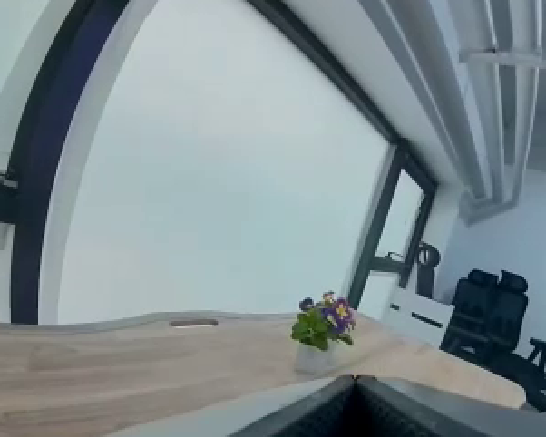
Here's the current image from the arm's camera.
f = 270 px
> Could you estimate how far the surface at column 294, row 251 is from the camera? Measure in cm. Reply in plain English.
The surface at column 294, row 251 lies at roughly 135.2 centimetres from the camera.
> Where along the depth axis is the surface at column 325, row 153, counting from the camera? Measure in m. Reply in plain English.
The surface at column 325, row 153 appears at a camera distance of 1.338 metres.
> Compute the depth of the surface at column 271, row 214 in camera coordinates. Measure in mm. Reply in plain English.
In camera coordinates, the surface at column 271, row 214 has a depth of 1206 millimetres.
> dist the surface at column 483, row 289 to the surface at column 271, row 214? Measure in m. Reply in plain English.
The surface at column 483, row 289 and the surface at column 271, row 214 sit about 2.352 metres from each other.
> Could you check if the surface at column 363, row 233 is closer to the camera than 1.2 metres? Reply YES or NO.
NO
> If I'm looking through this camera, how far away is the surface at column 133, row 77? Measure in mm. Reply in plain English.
The depth of the surface at column 133, row 77 is 759 millimetres.
